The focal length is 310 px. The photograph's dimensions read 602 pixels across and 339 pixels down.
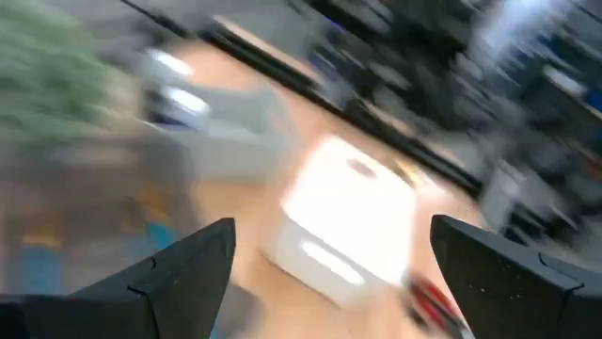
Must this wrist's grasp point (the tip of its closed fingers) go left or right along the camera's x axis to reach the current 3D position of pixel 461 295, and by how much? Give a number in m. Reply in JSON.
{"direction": "right", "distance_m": 0.037}

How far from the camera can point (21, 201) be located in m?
0.253

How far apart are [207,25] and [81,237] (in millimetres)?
546

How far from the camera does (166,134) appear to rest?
0.302 m

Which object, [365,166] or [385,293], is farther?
[365,166]

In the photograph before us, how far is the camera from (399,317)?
37.0 cm

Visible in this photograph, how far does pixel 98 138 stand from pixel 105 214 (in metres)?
0.080

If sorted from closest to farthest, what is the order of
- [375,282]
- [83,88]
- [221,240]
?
[221,240], [83,88], [375,282]

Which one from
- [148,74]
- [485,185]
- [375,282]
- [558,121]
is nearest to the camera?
[375,282]

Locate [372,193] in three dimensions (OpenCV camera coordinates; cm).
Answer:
(10.5, 3.2, 46.6)

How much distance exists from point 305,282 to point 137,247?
17.6 centimetres

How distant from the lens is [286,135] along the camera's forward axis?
0.423m

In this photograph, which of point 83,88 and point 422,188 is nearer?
point 83,88

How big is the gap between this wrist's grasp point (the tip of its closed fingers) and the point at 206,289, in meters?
0.047

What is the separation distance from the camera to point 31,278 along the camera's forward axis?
0.231m

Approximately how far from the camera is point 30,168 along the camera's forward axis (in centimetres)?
24.1

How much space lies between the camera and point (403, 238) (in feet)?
1.167

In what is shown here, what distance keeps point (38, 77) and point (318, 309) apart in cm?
32.7

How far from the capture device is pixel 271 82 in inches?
25.96

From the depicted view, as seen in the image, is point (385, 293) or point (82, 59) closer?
point (82, 59)

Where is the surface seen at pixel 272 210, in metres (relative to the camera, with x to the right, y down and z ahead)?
(-0.041, 0.050, 0.402)

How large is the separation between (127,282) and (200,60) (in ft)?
1.964

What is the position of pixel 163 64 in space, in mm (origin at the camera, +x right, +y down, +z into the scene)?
(-161, -124, 347)

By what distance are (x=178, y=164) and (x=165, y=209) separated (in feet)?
0.178

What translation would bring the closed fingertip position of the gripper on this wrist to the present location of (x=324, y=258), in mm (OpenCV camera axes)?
(11, 67, 197)

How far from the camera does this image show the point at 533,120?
620 millimetres

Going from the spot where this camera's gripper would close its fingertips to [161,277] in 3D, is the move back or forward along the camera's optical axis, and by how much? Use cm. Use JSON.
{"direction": "back", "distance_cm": 4.5}
